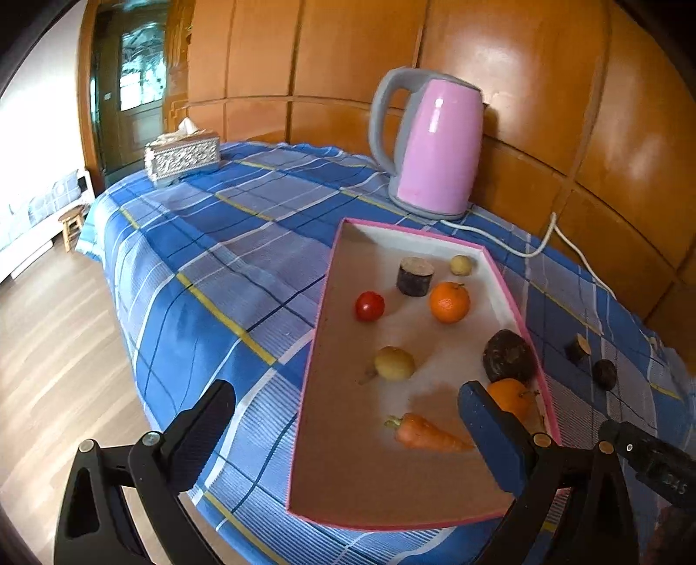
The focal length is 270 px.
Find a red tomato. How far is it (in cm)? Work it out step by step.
Pixel: (368, 304)
Opposite edges: (369, 291), (369, 321)
Size in pixels = 321 - 291 = 30 px
Physical size ≈ 2.5 cm
Distance = focal length * physical size / size in pixels = 270 * 2.5 / 30 = 22.5 cm
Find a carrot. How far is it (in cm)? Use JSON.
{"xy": [416, 432], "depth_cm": 14.2}
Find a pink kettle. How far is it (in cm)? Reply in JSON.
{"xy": [433, 167], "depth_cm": 34.7}
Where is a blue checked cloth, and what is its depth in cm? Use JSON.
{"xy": [216, 264], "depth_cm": 26.2}
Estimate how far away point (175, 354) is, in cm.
20.8
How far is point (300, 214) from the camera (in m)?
0.367
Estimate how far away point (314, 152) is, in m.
0.627
